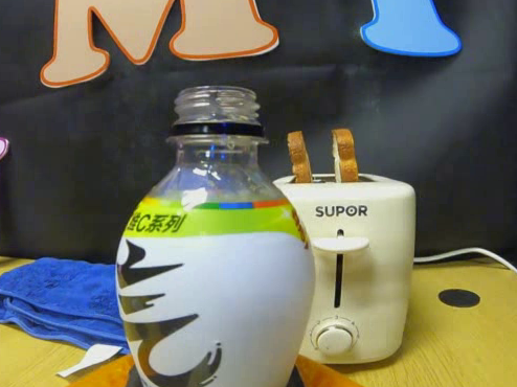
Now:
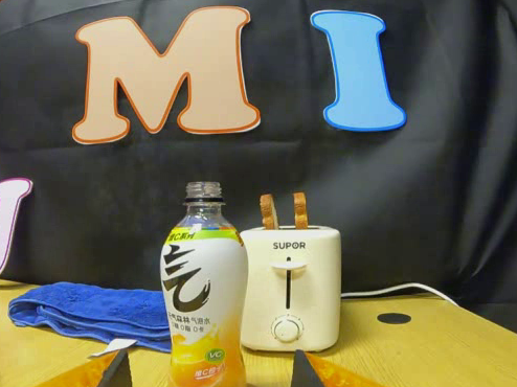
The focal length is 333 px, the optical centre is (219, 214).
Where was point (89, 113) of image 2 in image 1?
[59, 50]
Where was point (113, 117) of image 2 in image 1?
[88, 51]
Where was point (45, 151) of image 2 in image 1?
[17, 103]
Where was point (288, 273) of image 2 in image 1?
[339, 257]
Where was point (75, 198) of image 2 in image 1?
[54, 152]
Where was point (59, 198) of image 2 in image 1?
[36, 155]
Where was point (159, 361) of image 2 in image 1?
hidden
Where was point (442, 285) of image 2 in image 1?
[505, 249]
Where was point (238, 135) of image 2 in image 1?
[251, 59]
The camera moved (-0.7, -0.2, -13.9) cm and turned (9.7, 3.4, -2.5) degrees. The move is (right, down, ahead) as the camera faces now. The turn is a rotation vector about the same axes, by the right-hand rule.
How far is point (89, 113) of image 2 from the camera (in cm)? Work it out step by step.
Same point in image 1: (59, 50)
Lens distortion: too large to triangulate
Depth by eye ≈ 60.9 cm
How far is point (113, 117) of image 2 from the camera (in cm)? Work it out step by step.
Same point in image 1: (88, 51)
Lens distortion: too large to triangulate
Depth by eye ≈ 60.3 cm
